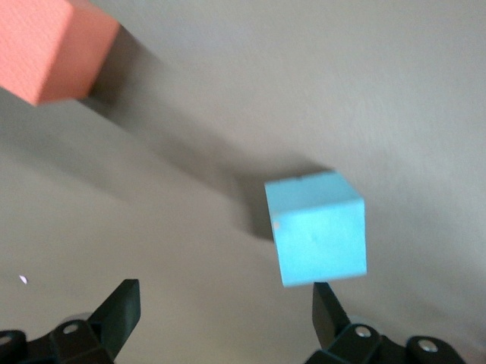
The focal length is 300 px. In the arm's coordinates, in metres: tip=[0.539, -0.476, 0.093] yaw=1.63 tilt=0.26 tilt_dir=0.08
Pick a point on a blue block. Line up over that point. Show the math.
Blue block: at (319, 228)
Where the gripper would land: (232, 217)
Gap right in the image ≈ 0.058 m
Gap up in the image ≈ 0.024 m (measured in the arm's xy plane; from this camera angle, the point appears below the landing spot)
Image right, in the arm's axes = (cos(yaw), sin(yaw)) = (cos(1.63), sin(1.63)) = (-0.059, 0.998)
Image up, in the arm's axes = (-sin(yaw), cos(yaw)) = (-0.998, -0.059)
Move = gap right × image right + gap up × image up = 0.058 × (-0.059, 0.998) + 0.024 × (-0.998, -0.059) = (-0.027, 0.056) m
Goal = tip + move = (0.539, -0.476) + (-0.027, 0.056) = (0.512, -0.420) m
Distance to move = √((-0.027)² + 0.056²) = 0.062 m
Lined up to begin with (within 0.02 m)? 0.062 ≥ 0.02, so no
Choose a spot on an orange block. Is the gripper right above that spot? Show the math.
Orange block: at (49, 45)
Where the gripper would land: (232, 217)
Gap right in the image ≈ -0.088 m
Gap up in the image ≈ 0.132 m
Image right, in the arm's axes = (cos(yaw), sin(yaw)) = (cos(1.63), sin(1.63)) = (-0.059, 0.998)
Image up, in the arm's axes = (-sin(yaw), cos(yaw)) = (-0.998, -0.059)
Move = gap right × image right + gap up × image up = -0.088 × (-0.059, 0.998) + 0.132 × (-0.998, -0.059) = (-0.127, -0.096) m
Goal = tip + move = (0.539, -0.476) + (-0.127, -0.096) = (0.412, -0.572) m
Distance to move = √((-0.127)² + (-0.096)²) = 0.159 m
Lined up (within 0.02 m)? 0.159 ≥ 0.02, so no
